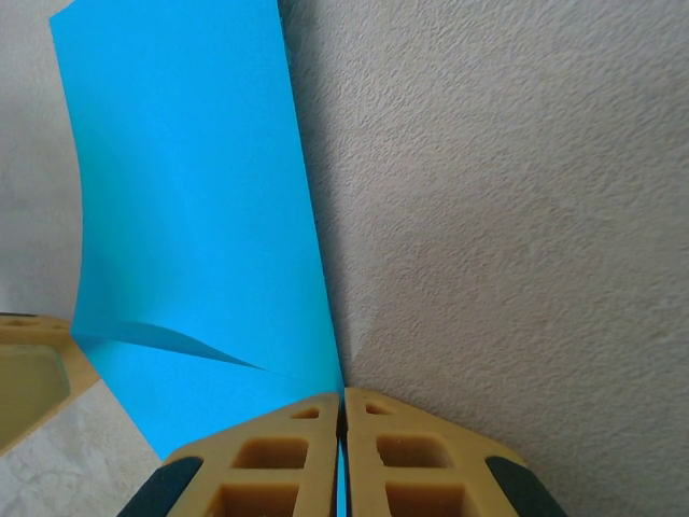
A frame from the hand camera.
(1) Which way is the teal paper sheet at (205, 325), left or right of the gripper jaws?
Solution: left
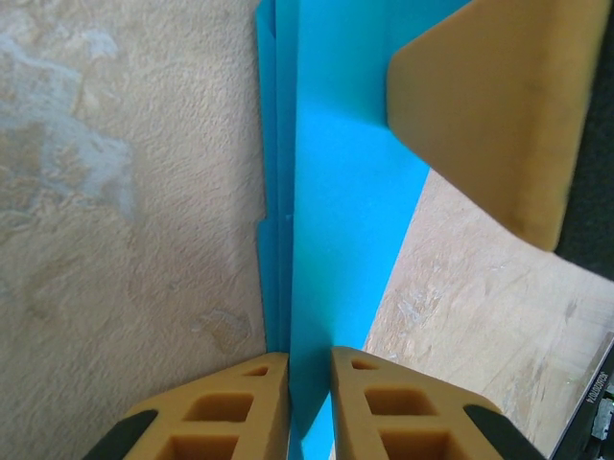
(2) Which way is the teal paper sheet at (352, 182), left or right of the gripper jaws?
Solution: right
